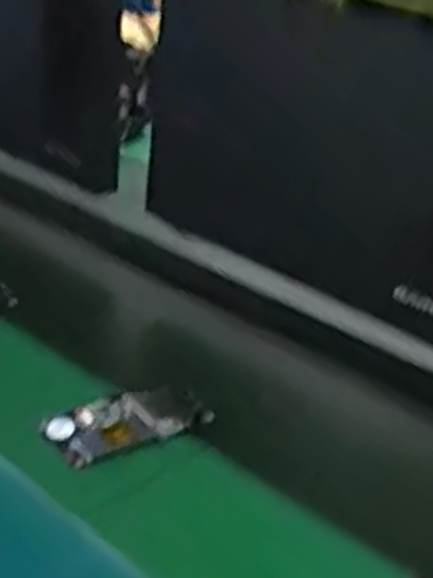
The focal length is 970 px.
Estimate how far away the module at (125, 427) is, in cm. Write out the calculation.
Edge pixels: (54, 445), (195, 398)
Physical size ~ 11.1 cm
Size in pixels = sqrt((195 - 54)**2 + (445 - 398)**2) = 149 px
Depth = focal length * physical size / size in pixels = 970 * 11.1 / 149 = 72.3 cm
